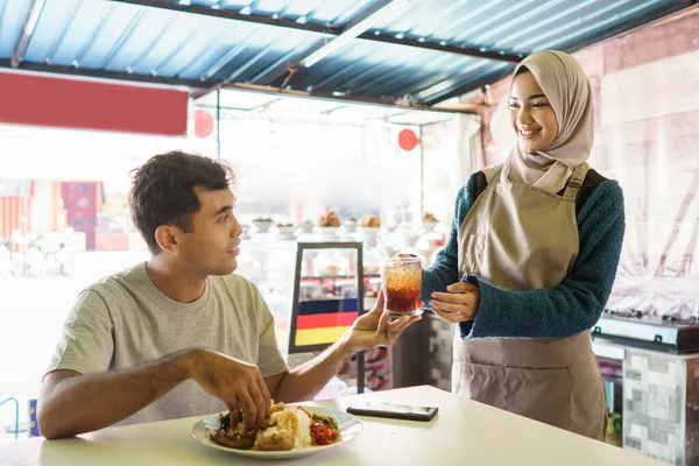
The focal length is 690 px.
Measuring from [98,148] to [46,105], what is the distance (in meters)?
0.45

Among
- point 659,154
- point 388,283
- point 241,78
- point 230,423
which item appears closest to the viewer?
point 230,423

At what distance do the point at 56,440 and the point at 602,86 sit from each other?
4.21m

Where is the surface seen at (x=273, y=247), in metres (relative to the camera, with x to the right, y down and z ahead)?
(-0.51, 0.10, 4.57)

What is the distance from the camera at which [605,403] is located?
7.18 ft

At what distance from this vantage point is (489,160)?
5781mm

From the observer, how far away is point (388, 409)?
160cm

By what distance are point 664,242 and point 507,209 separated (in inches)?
91.6

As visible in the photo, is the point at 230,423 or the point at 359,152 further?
the point at 359,152

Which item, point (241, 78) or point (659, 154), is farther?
point (241, 78)

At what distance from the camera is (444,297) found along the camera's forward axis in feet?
6.29

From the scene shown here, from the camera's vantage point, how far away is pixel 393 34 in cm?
464

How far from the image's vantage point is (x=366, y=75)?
546 cm

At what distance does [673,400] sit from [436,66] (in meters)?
3.03

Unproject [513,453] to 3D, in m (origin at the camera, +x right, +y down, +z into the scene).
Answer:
(0.32, 0.43, 1.33)

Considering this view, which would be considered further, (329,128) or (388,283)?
(329,128)

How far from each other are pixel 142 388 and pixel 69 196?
3710 mm

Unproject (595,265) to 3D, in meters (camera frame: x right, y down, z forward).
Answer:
(0.74, 0.10, 2.05)

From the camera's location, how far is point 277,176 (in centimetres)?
529

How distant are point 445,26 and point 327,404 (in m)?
3.44

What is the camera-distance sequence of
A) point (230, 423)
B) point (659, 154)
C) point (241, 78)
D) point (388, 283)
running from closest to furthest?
point (230, 423), point (388, 283), point (659, 154), point (241, 78)

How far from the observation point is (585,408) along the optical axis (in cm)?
210

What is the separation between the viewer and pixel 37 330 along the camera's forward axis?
15.1 ft
